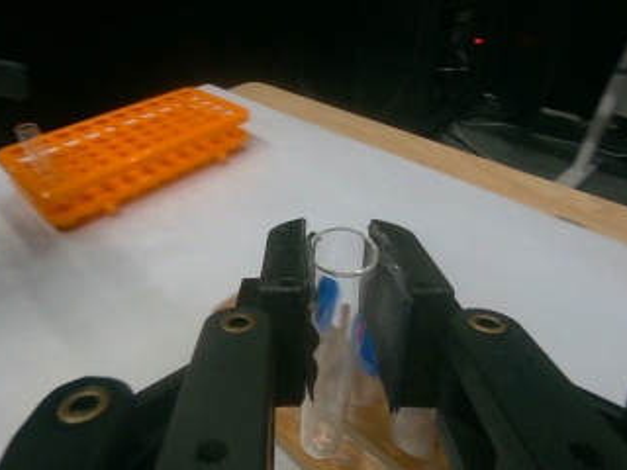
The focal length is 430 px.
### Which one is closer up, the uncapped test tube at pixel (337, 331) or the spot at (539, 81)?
uncapped test tube at pixel (337, 331)

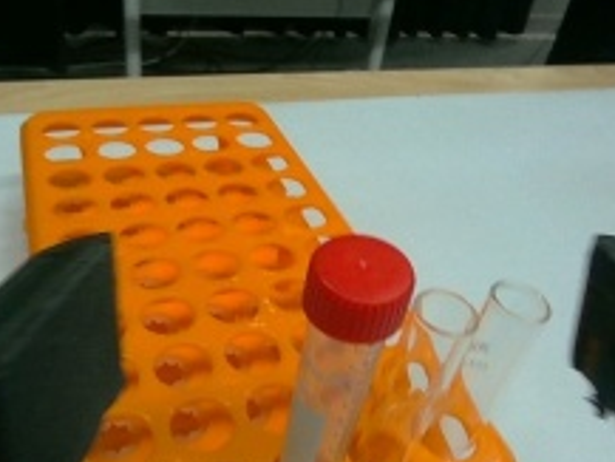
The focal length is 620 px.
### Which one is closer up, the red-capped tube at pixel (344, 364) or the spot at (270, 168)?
red-capped tube at pixel (344, 364)

